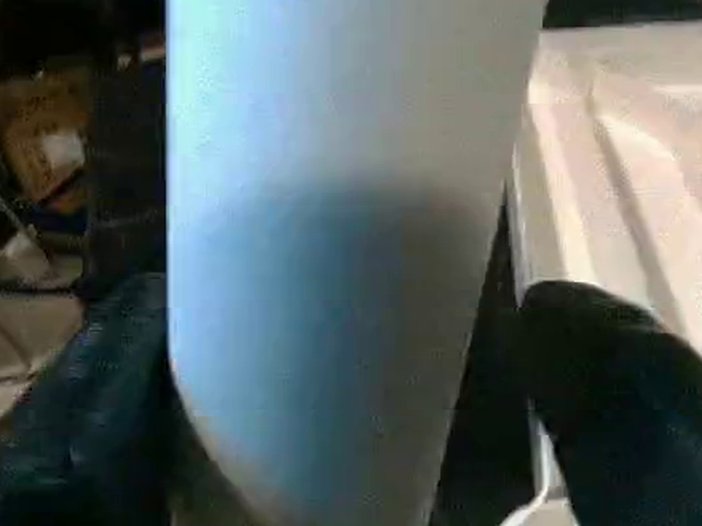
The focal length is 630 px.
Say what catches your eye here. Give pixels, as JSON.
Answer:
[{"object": "ribbed tabletop", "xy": [670, 144]}]

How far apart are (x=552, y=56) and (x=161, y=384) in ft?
1.98

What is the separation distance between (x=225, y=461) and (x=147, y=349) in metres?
0.02

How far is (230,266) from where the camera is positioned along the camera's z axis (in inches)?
2.46

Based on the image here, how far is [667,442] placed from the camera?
7.1 cm

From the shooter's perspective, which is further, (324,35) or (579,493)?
(579,493)

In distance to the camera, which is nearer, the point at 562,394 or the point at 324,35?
the point at 324,35

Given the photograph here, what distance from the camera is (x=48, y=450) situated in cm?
5.6

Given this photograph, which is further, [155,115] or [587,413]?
[155,115]

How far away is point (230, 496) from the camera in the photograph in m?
0.07

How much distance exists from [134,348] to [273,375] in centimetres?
1.7

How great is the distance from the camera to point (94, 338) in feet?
0.23

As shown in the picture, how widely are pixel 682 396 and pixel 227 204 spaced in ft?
0.18

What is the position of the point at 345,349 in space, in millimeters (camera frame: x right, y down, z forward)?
(-1, 9, 65)

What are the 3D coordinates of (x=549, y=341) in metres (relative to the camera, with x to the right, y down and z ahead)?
(0.028, 0.011, 0.091)

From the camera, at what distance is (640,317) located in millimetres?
85

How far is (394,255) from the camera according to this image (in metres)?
0.06

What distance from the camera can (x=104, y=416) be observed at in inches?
2.40
